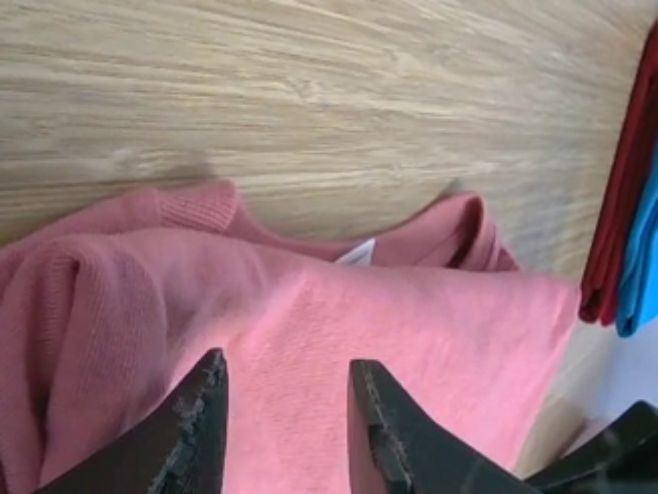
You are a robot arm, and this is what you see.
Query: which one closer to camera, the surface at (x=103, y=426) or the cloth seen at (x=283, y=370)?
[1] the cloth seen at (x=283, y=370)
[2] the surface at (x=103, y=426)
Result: 2
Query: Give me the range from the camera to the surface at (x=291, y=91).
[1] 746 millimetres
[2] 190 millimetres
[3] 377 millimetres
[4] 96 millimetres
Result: 2
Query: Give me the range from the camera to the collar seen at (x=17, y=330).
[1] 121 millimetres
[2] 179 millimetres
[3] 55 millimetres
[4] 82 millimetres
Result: 1
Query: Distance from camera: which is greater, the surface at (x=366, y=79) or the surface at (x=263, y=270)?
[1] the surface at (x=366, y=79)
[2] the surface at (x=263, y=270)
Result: 1
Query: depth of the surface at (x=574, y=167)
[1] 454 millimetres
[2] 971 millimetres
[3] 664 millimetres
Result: 1
